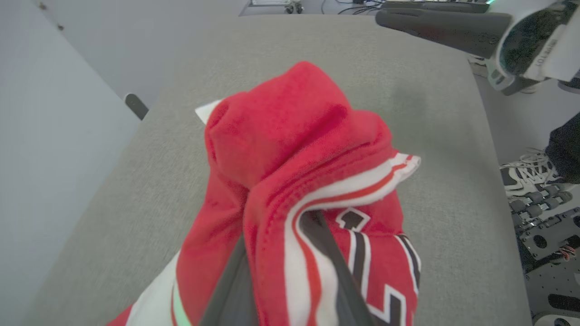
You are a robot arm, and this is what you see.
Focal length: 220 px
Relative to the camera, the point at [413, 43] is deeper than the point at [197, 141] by 0.085 meters.
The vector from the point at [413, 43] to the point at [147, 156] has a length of 0.478 meters.
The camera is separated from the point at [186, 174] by 0.277 meters.
